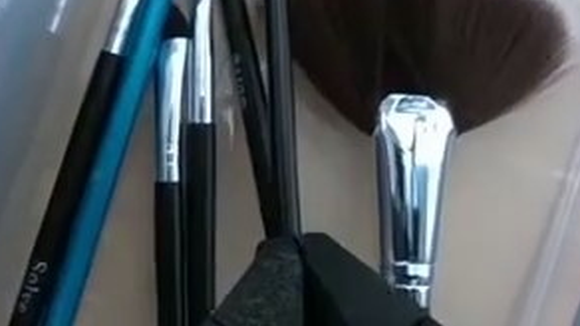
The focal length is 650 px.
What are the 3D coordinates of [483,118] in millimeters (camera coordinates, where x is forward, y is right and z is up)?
(145, 42, 10)

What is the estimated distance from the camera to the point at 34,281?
0.424ft

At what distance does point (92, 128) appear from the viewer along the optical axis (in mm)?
131

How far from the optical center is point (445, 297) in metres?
0.158

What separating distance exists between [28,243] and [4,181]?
0.047 ft

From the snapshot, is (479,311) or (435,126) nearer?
(435,126)

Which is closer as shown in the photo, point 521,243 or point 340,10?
point 340,10

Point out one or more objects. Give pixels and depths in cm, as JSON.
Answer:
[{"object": "silver ferrule", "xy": [412, 183], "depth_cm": 13.8}, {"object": "thin black brush handle", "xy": [271, 4], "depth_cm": 12.8}]

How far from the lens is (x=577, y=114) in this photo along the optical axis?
16.6cm

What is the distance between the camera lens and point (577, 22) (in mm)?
166

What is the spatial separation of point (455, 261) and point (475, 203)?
0.048 ft

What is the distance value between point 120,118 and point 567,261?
0.115 m

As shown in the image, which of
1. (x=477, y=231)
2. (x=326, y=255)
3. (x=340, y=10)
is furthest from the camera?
(x=477, y=231)

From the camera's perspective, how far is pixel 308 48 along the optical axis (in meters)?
0.134

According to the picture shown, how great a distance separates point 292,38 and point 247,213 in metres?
0.039

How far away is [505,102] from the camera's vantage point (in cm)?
14.5

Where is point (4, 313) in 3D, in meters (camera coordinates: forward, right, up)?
(0.134, -0.061, -0.032)

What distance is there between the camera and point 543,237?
165 millimetres
